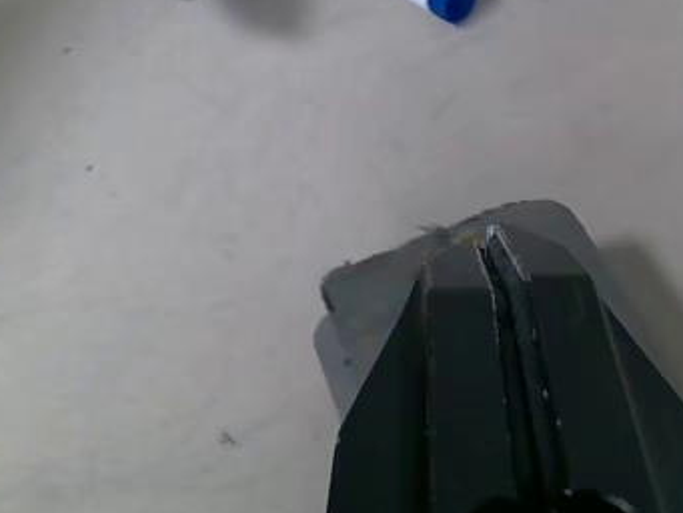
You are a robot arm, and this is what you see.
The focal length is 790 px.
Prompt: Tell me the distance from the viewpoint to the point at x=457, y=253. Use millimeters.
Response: The z-distance from the camera to the point at x=457, y=253 is 91 mm.

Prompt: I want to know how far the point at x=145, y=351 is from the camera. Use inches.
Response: The camera is separated from the point at x=145, y=351 by 8.3 in.

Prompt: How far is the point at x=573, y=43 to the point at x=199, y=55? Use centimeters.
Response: A straight line from the point at x=573, y=43 to the point at x=199, y=55 would be 11.9 cm long.

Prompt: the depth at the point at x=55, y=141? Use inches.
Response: Relative to the camera, the point at x=55, y=141 sits at a depth of 10.3 in.

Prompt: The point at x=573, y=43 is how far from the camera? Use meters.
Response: Looking through the camera, the point at x=573, y=43 is about 0.207 m away.

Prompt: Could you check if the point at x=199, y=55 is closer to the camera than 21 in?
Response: yes

